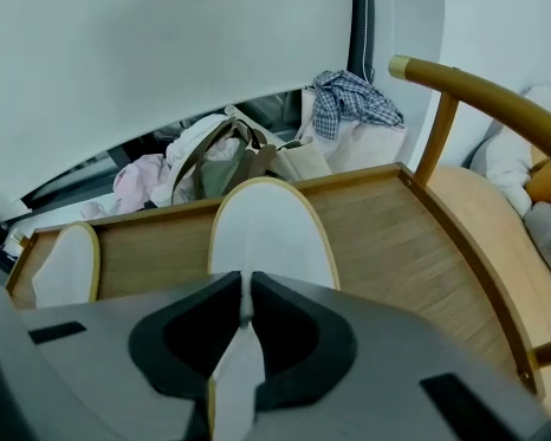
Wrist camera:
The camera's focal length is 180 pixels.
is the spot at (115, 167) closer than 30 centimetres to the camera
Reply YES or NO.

NO.

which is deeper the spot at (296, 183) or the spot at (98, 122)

spot at (98, 122)

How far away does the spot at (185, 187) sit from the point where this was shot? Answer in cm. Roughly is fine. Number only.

43

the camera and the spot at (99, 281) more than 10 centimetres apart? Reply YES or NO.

YES.

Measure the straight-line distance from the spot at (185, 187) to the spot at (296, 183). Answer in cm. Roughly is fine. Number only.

35

